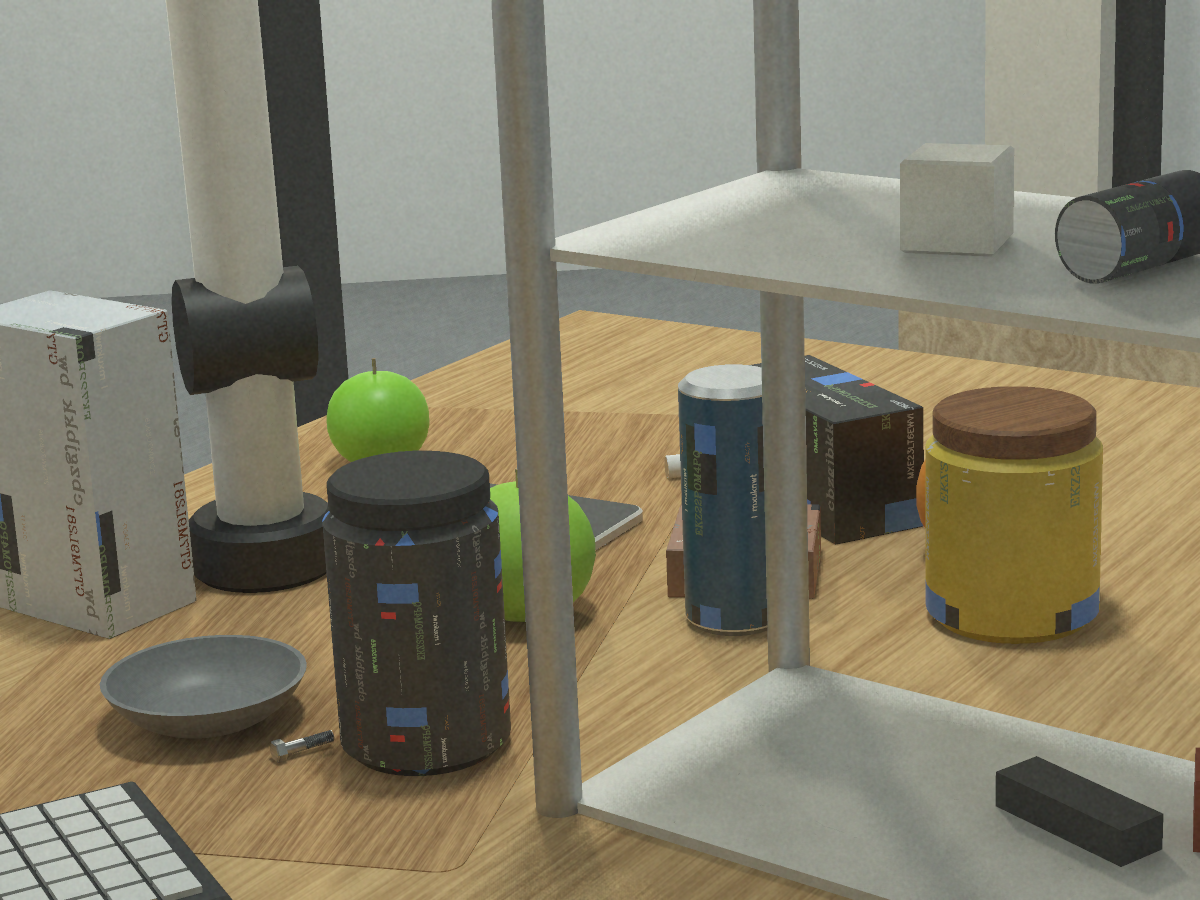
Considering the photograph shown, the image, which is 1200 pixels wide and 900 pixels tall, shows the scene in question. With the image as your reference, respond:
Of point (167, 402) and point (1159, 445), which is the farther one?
point (1159, 445)

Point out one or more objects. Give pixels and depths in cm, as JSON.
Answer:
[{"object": "can", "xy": [723, 499], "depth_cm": 123.8}, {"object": "battery", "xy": [1130, 227], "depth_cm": 89.0}]

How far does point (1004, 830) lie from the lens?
103.2 cm

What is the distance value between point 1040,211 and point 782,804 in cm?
28.0

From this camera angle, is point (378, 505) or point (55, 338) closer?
point (378, 505)

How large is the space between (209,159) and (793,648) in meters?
0.41

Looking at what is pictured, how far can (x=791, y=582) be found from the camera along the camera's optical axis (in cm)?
119.3

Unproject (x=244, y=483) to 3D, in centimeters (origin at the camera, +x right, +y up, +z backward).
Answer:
(-19.7, -1.9, -134.8)

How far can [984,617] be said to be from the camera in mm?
1233

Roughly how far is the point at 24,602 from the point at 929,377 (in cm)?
67.3

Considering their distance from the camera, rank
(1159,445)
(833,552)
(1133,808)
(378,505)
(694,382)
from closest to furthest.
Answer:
(1133,808) < (378,505) < (694,382) < (833,552) < (1159,445)

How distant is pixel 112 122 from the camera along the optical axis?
4.69 meters

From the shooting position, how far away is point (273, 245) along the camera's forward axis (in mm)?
1323

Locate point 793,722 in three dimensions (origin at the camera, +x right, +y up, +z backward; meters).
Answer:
(0.091, -0.128, -1.146)

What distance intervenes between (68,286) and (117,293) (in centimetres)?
9.6

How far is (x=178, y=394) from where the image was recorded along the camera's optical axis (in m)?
4.11

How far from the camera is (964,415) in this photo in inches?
48.52

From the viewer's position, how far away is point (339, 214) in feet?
15.67
